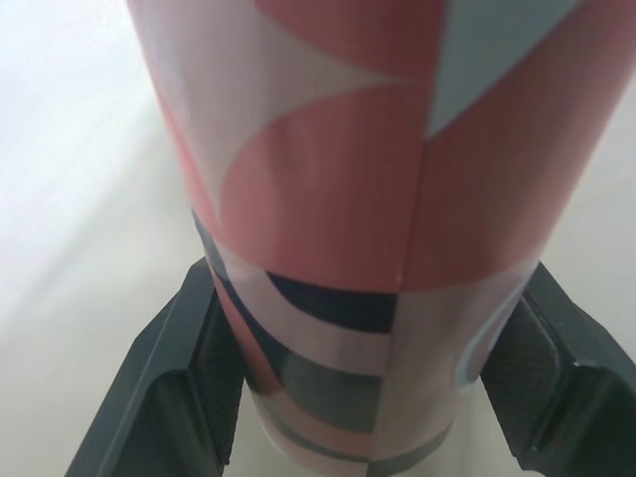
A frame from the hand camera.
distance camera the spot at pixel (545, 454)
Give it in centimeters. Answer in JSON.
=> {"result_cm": 6}
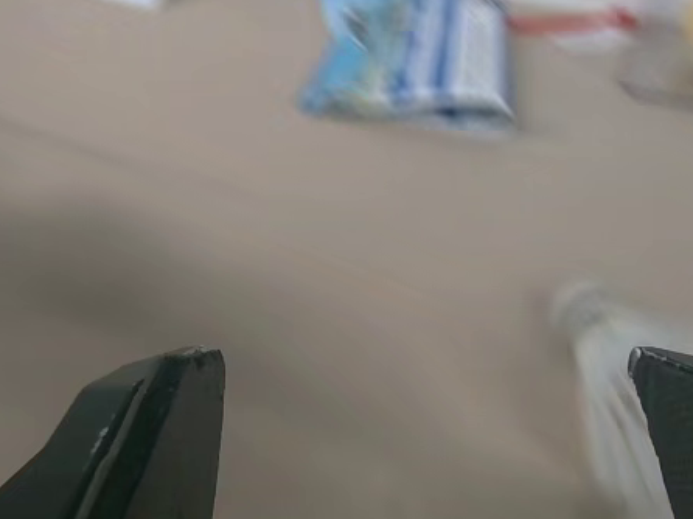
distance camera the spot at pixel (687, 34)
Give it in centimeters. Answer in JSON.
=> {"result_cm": 41}
